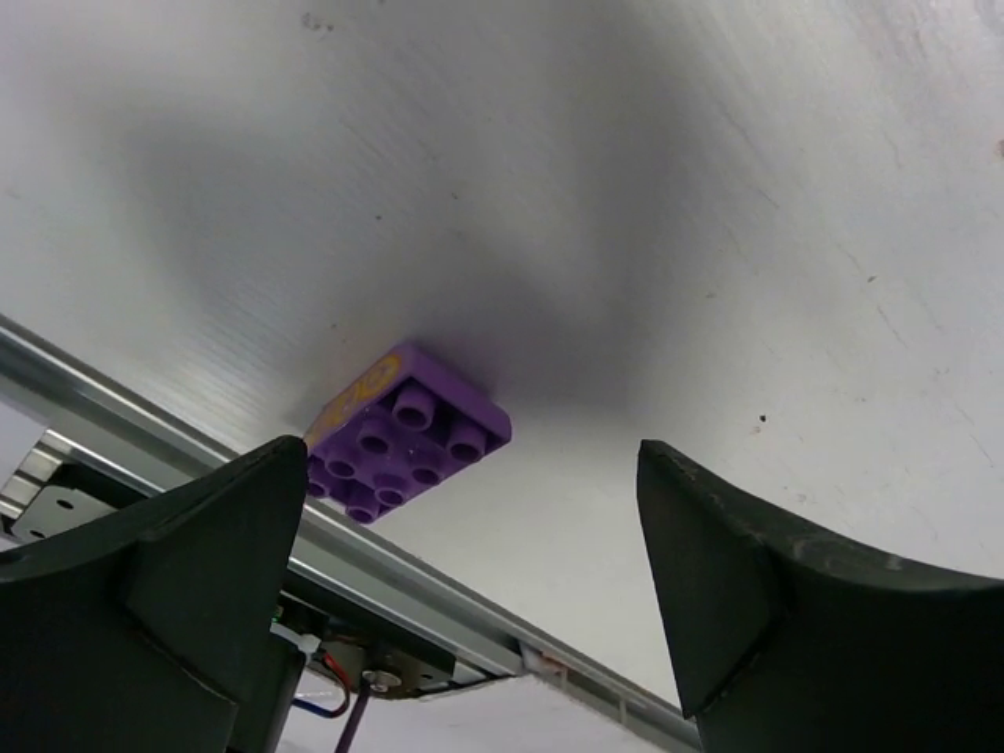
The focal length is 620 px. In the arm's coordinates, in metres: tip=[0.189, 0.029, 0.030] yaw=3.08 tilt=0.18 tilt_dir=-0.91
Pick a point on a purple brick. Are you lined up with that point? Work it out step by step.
Purple brick: pixel (410, 424)
Spot straight below the gripper: (469, 443)
Offset right in the picture ≈ -0.014 m
Offset up in the picture ≈ 0.007 m
Picture right, in the arm's axes = (cos(yaw), sin(yaw)) = (cos(3.08), sin(3.08)) = (-0.998, 0.062)
Picture up, in the arm's axes = (-sin(yaw), cos(yaw)) = (-0.062, -0.998)
Move = offset right × picture right + offset up × picture up = -0.014 × (-0.998, 0.062) + 0.007 × (-0.062, -0.998) = (0.014, -0.008) m
Target = tip + move = (0.189, 0.029) + (0.014, -0.008) = (0.203, 0.021) m
Length of the move = √(0.014² + (-0.008)²) = 0.016 m
Lined up (within 0.02 m)? 0.016 < 0.02, so yes
